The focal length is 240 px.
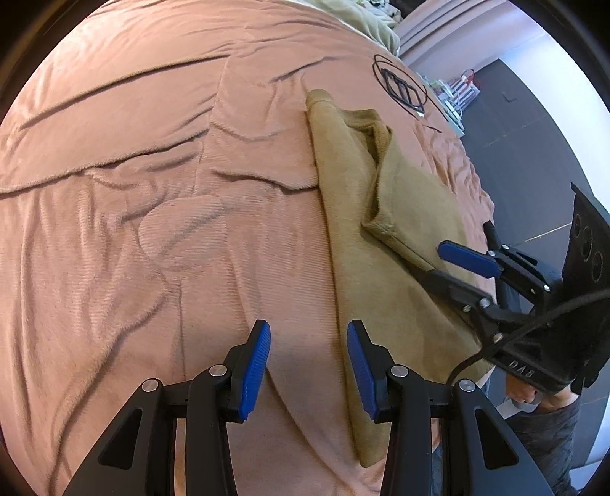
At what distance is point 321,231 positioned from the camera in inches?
6.31

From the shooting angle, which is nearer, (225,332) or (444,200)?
(225,332)

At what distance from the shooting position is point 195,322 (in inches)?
3.98

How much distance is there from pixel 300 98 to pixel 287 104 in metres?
0.029

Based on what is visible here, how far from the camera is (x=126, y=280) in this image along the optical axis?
0.086m

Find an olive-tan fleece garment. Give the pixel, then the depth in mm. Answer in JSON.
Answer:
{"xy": [381, 244], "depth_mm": 165}

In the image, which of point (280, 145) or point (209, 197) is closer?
point (209, 197)

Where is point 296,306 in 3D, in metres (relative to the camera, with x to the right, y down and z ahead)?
(-0.006, 0.024, 0.132)

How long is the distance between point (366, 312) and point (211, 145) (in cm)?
15.0

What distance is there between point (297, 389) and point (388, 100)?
510 millimetres

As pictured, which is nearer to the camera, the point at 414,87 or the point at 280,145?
the point at 280,145

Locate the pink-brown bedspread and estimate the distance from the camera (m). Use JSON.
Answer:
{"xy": [153, 191], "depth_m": 0.104}

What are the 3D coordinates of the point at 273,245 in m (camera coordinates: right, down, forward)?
(-0.019, -0.010, 0.136)

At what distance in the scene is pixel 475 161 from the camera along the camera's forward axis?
1196mm

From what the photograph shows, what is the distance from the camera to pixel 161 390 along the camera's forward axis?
0.060m

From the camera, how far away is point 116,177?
3.65 inches

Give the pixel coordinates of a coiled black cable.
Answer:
[400,86]

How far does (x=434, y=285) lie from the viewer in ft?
0.544

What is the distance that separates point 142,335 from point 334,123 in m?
0.209

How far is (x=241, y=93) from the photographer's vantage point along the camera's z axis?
167 millimetres
